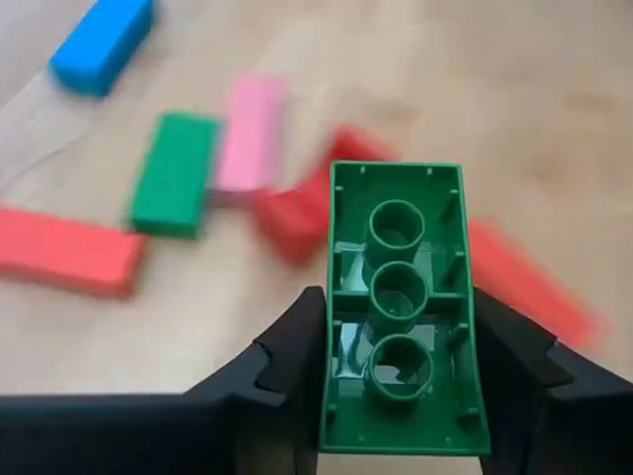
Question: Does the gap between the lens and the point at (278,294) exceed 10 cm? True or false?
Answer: True.

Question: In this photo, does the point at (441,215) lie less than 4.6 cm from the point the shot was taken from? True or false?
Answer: False.

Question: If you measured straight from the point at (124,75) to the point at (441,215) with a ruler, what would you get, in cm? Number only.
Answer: 20

